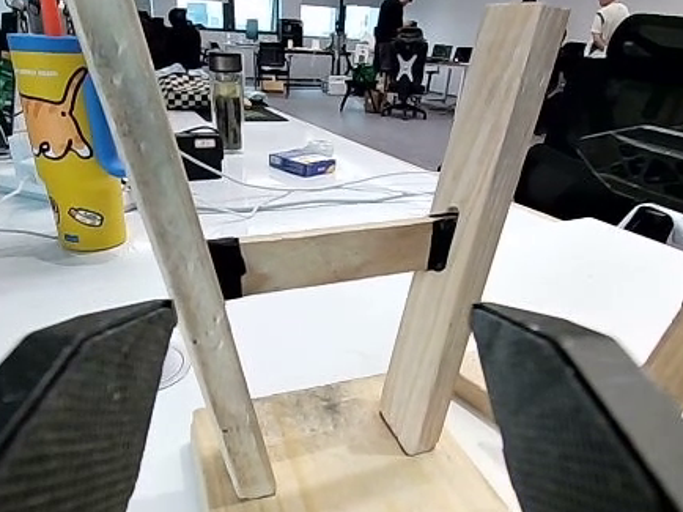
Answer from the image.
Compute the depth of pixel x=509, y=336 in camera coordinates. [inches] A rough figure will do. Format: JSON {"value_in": 3}
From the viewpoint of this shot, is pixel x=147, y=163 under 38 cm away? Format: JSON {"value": true}
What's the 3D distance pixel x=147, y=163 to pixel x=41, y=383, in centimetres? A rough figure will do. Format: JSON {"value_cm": 11}
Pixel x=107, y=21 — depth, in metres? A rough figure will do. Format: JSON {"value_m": 0.14}
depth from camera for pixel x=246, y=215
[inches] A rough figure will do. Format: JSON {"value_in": 25}
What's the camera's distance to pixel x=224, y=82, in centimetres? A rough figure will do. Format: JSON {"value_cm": 91}
